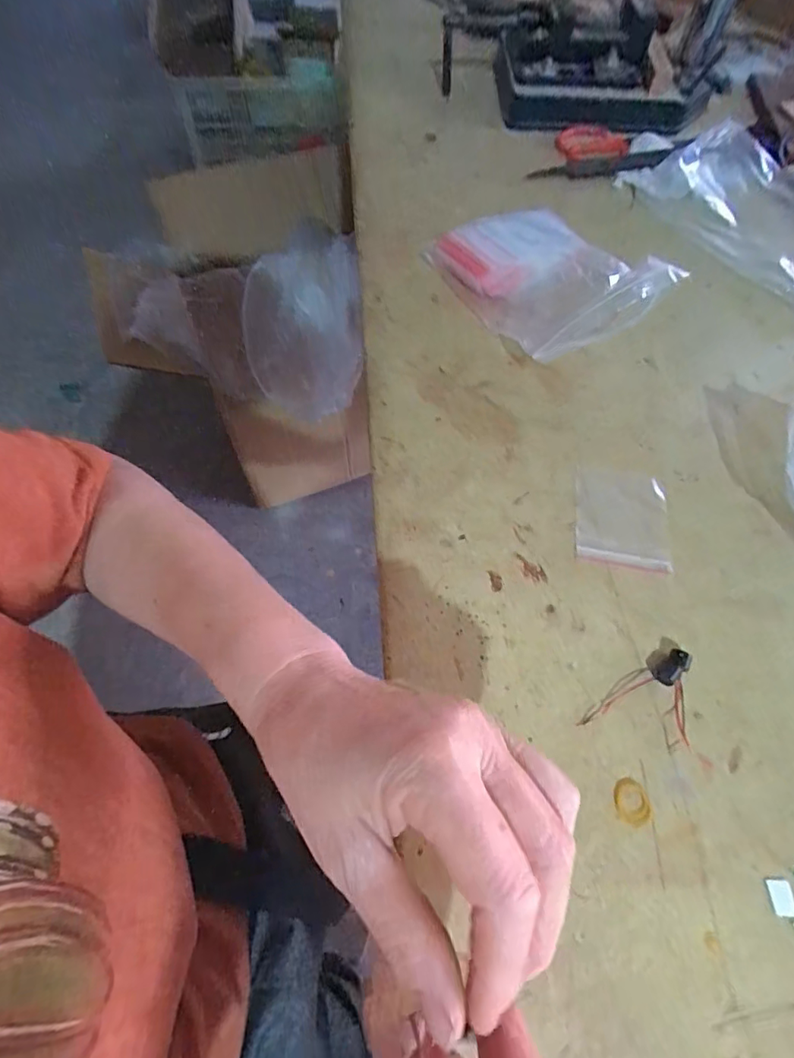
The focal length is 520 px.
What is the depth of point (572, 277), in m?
0.422
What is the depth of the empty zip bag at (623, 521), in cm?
36.0
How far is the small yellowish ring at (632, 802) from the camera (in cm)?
27.2
